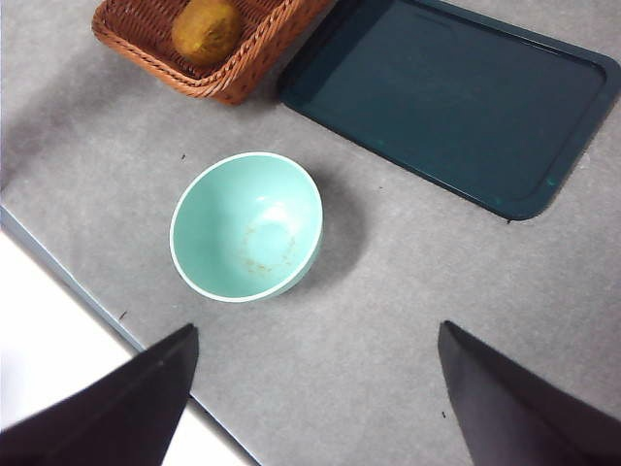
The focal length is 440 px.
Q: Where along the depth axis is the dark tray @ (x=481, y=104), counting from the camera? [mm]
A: 375
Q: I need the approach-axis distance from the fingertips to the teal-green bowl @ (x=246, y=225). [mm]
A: 249
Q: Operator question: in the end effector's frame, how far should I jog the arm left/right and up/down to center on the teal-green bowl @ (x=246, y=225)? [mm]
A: left: 62, down: 59
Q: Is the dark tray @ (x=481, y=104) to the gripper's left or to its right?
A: right
